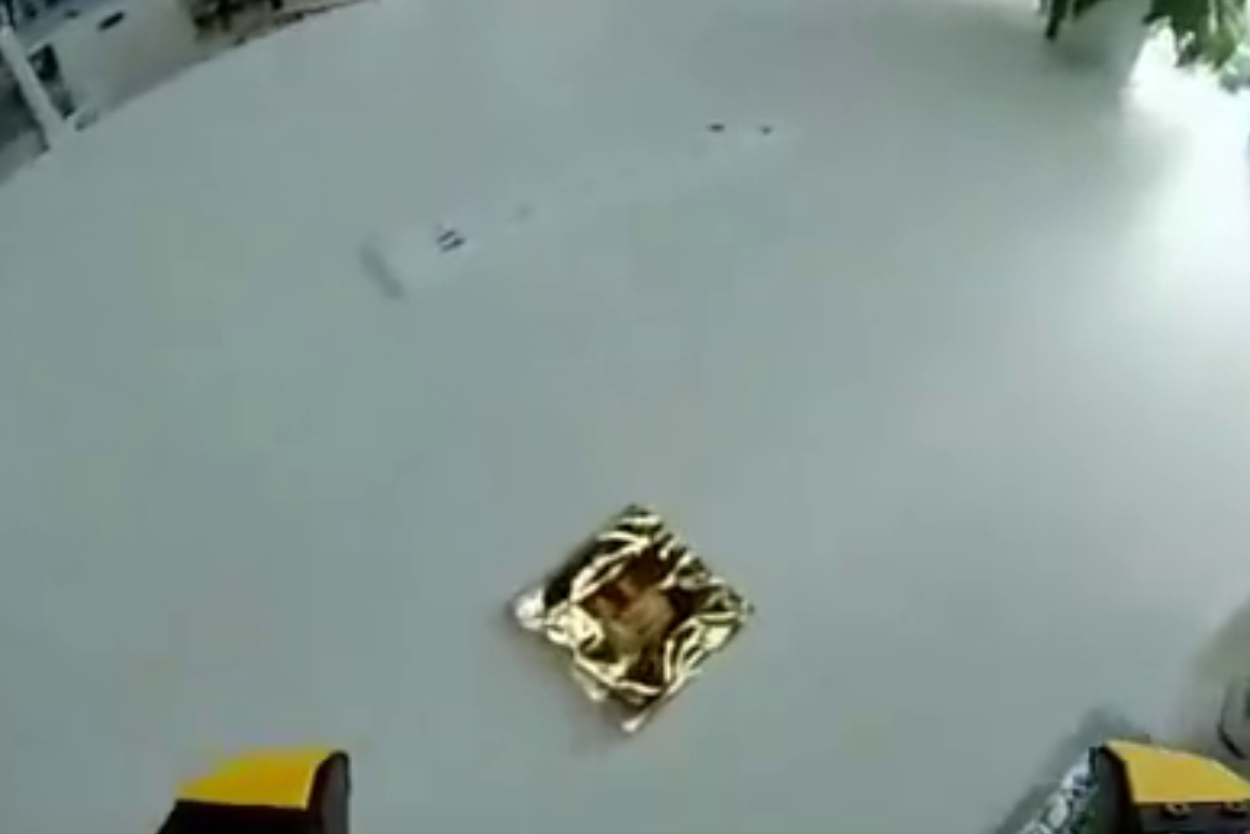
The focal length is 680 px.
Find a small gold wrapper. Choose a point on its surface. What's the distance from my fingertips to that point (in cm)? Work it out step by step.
Where the fingertips would meet: at (687, 711), depth ≈ 12.4 cm
Small gold wrapper: at (639, 613), depth ≈ 23.1 cm
Ahead = object depth - fingertip depth = 23.1 - 12.4 = 10.7 cm
Right of the fingertips ≈ -1.9 cm
Down from the fingertips ≈ 0.7 cm
Total distance = √(ahead² + right² + down²) = √(10.7² + (-1.9)² + 0.7²) = 10.9 cm
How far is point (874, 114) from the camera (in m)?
0.468
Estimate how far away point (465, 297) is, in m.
0.319
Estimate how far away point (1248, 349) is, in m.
0.354
